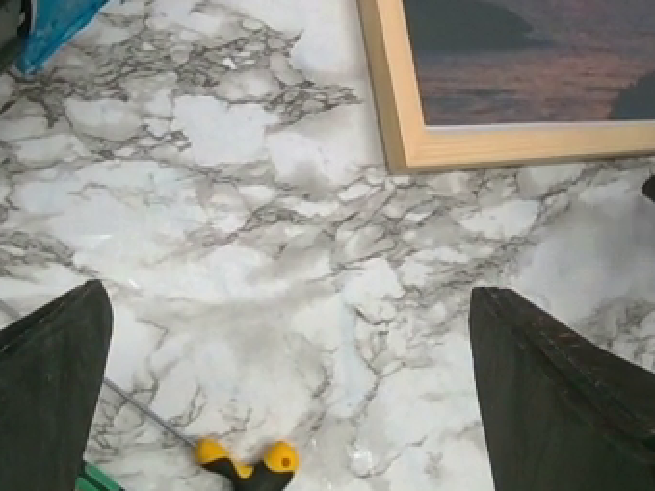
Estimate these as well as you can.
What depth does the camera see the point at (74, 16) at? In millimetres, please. 303
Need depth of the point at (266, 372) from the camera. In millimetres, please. 428
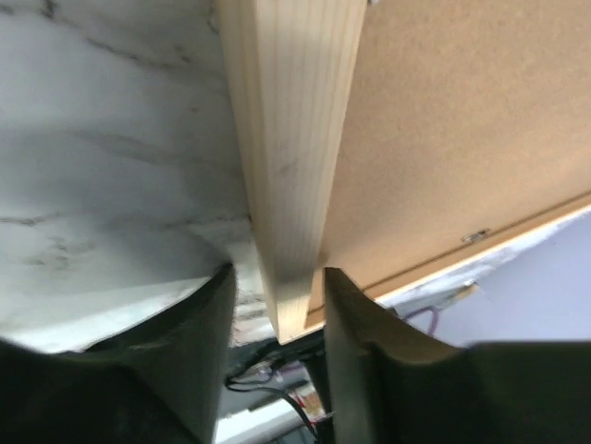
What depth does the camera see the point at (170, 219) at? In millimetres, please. 104
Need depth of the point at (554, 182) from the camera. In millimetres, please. 196
